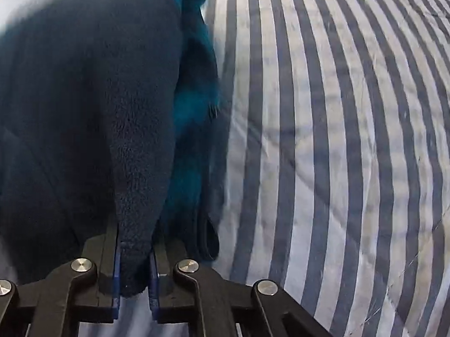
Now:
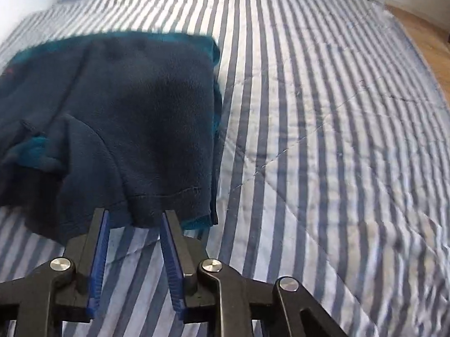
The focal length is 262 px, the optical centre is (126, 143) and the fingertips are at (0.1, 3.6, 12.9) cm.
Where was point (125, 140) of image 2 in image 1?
[61, 144]
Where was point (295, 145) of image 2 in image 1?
[338, 107]
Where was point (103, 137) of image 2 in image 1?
[35, 152]
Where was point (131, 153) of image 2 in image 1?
[67, 160]
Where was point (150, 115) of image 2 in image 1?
[86, 99]
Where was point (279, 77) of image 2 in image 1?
[298, 6]
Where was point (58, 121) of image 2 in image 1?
out of view
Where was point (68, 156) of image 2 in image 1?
[4, 190]
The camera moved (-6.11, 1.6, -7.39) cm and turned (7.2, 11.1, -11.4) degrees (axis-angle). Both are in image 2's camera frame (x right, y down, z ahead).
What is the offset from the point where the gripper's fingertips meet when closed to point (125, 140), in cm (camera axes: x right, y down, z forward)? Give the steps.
Match in image 1: (61, 144)
Lens distortion: small
Without the rotation = (61, 144) rotated by (-7.2, -11.1, 11.4) degrees = (1, 159)
Parallax in x = 1 - 125 = -124 px
Pixels from centre = 1 - 126 = -125 px
Depth = (focal length * move right - pixels from centre * move ahead) / parallax = (262 * (-6.11) - (-125) * (-7.39)) / (-124) = (-1600.82 - 923.75) / (-124) = -2524.57 / (-124) = 20.4 cm
Right of the camera = (x - centre x) * depth / focal length = (125 - 126) * 20.4 / 262 = -0.1 cm
Down from the camera = (y - centre y) * depth / focal length = (140 - 143) * 20.4 / 262 = -0.2 cm
From the fingertips = (right, down, depth) - fingertips = (-0.1, -0.2, 20.4) - (0.1, 3.6, 12.9) = (-0.2, -3.8, 7.5) cm
Between the fingers? no
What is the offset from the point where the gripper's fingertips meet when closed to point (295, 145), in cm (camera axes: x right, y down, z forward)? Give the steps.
Match in image 1: (338, 107)
Lens distortion: too large to triangulate
Estimated depth ~ 21.8 cm
Right of the camera ~ 16.6 cm
Down from the camera ~ 0.2 cm
From the fingertips = (right, down, depth) - fingertips = (16.6, 0.2, 21.8) - (0.1, 3.6, 12.9) = (16.5, -3.4, 8.9) cm
Between the fingers? no
